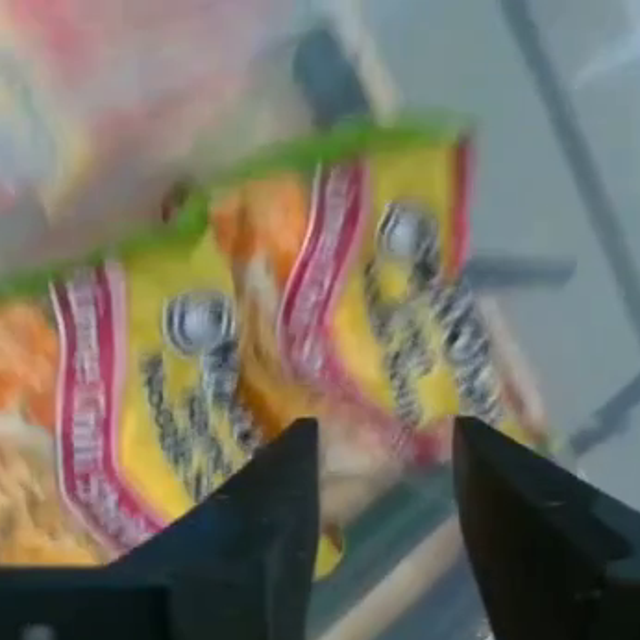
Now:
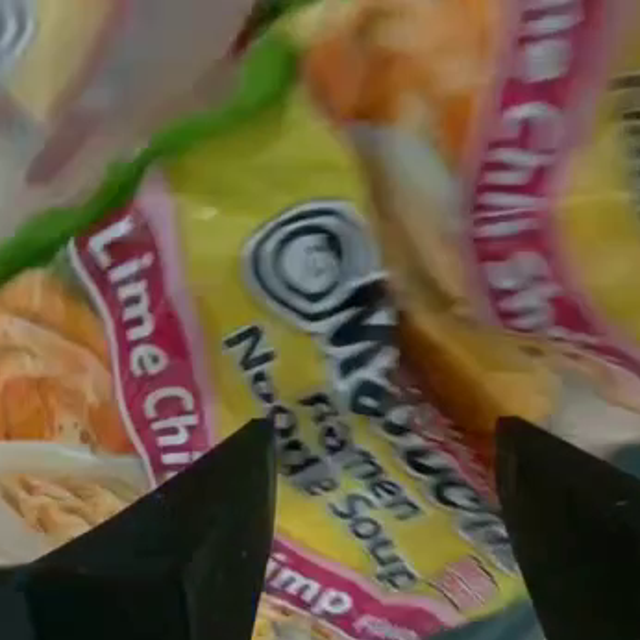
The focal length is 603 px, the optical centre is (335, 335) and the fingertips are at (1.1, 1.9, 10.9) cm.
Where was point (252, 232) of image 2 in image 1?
[171, 300]
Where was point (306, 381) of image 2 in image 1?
[187, 394]
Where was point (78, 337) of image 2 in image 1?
[39, 349]
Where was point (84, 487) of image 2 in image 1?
[8, 456]
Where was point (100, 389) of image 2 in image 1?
[45, 384]
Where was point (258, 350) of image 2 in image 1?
[157, 373]
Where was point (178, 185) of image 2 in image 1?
[128, 269]
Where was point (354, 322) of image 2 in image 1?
[221, 362]
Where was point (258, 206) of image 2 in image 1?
[176, 287]
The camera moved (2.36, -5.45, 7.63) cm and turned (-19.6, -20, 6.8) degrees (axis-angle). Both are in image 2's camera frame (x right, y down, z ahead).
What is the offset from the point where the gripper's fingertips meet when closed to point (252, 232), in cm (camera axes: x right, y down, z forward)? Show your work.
Match in image 1: (171, 300)
Lens distortion: small
Without the rotation = (171, 300) rotated by (19.6, 20, -6.8) degrees = (367, 92)
Parallax in y = 92 − 232 = -140 px
Pixels from centre = 92 − 335 = -243 px
Depth = (focal length × move down − pixels from centre × move ahead) / parallax = (603 × (-5.45) − (-243) × 7.63) / (-140) = (-3286.35 − (-1854.09)) / (-140) = -1432.26 / (-140) = 10.2 cm
Right of the camera = (x − centre x) × depth / focal length = (252 − 335) × 10.2 / 603 = -1.4 cm
Down from the camera = (y − centre y) × depth / focal length = (232 − 335) × 10.2 / 603 = -1.7 cm
From the fingertips = (right, down, depth) − fingertips = (-1.4, -1.7, 10.2) − (1.1, 1.9, 10.9) = (-2.5, -3.6, -0.7) cm
Between the fingers? no
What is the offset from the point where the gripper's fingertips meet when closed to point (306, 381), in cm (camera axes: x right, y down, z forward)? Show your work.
Match in image 1: (187, 394)
Lens distortion: small
Without the rotation = (187, 394) rotated by (19.6, 20, -6.8) degrees = (397, 188)
Parallax in y = 188 − 381 = -193 px
Pixels from centre = 188 − 335 = -147 px
Depth = (focal length × move down − pixels from centre × move ahead) / parallax = (603 × (-5.45) − (-147) × 7.63) / (-193) = (-3286.35 − (-1121.61)) / (-193) = -2164.74 / (-193) = 11.2 cm
Right of the camera = (x − centre x) × depth / focal length = (306 − 335) × 11.2 / 603 = -0.5 cm
Down from the camera = (y − centre y) × depth / focal length = (381 − 335) × 11.2 / 603 = 0.9 cm
From the fingertips = (right, down, depth) − fingertips = (-0.5, 0.9, 11.2) − (1.1, 1.9, 10.9) = (-1.6, -1.0, 0.3) cm
Between the fingers? maybe
